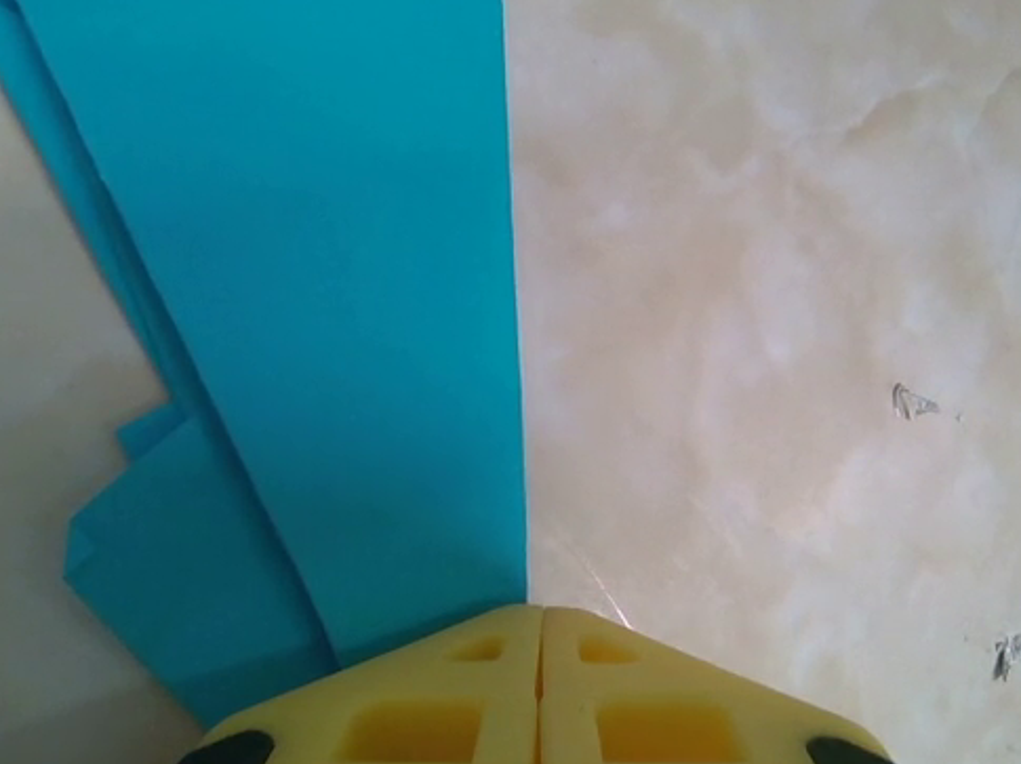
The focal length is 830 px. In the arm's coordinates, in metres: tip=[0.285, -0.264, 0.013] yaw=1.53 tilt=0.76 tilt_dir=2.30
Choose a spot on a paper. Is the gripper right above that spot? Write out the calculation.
Paper: pixel (295, 215)
Spot straight below the gripper: (527, 644)
Gap right in the picture ≈ -0.029 m
Gap up in the picture ≈ 0.046 m
Picture right, in the arm's axes = (cos(yaw), sin(yaw)) = (cos(1.53), sin(1.53)) = (0.041, 0.999)
Picture up, in the arm's axes = (-sin(yaw), cos(yaw)) = (-0.999, 0.041)
Move = gap right × picture right + gap up × picture up = -0.029 × (0.041, 0.999) + 0.046 × (-0.999, 0.041) = (-0.047, -0.027) m
Goal = tip + move = (0.285, -0.264) + (-0.047, -0.027) = (0.238, -0.291) m
Distance to move = √((-0.047)² + (-0.027)²) = 0.054 m
Lined up (within 0.02 m)? 0.054 ≥ 0.02, so no
